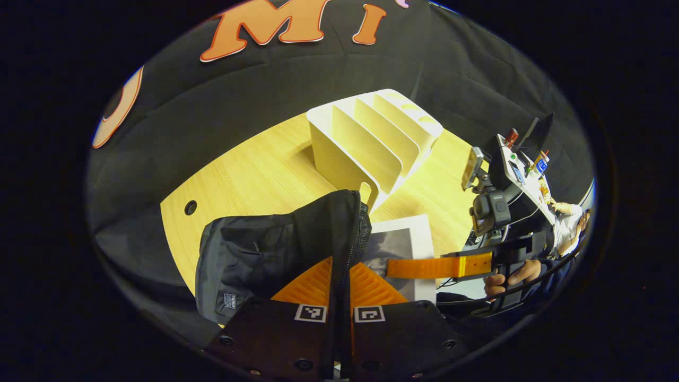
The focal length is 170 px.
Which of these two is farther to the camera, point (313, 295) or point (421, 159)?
point (421, 159)

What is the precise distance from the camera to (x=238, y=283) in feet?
0.783

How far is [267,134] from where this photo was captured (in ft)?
1.829

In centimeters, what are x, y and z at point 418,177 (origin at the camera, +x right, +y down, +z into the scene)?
(25.1, -6.3, 48.8)

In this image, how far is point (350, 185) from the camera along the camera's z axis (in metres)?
0.381

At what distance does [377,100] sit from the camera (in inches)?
17.22

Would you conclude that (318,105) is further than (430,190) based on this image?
Yes

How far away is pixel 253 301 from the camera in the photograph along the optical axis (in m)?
0.063

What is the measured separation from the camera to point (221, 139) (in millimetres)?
436

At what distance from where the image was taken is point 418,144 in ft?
1.455

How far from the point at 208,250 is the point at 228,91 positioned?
18.16 inches

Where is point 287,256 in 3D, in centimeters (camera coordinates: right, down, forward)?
(-9.6, 13.2, 29.3)

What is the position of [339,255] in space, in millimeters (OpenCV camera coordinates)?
(1, 54, 126)

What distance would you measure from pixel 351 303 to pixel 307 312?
0.086 feet

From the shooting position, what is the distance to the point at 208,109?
0.309 m

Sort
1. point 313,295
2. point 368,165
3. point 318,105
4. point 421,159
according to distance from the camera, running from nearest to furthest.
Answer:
point 313,295 < point 368,165 < point 421,159 < point 318,105

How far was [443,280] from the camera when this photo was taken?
31.3 centimetres

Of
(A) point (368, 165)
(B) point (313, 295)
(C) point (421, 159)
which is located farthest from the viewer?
(C) point (421, 159)

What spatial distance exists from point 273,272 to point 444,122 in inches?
59.05

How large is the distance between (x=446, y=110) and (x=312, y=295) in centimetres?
143.0

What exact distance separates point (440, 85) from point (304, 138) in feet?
3.201

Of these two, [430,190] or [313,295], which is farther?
[430,190]

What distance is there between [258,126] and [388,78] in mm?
759
